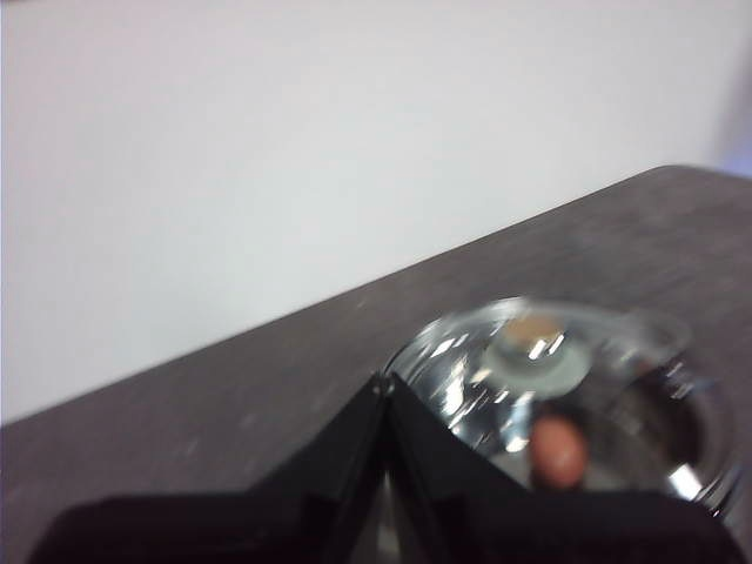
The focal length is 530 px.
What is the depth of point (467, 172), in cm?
84.9
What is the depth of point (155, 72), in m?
0.58
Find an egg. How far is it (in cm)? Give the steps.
Pixel: (557, 449)
Endpoints: (529, 452), (586, 452)
Span in the image = 586 - 529 = 57 px
True span ~ 4.5 cm
Depth = focal length * true span / span in the image = 530 * 4.5 / 57 = 41.8 cm
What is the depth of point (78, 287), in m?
0.65
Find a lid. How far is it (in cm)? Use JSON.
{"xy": [502, 364], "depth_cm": 35.8}
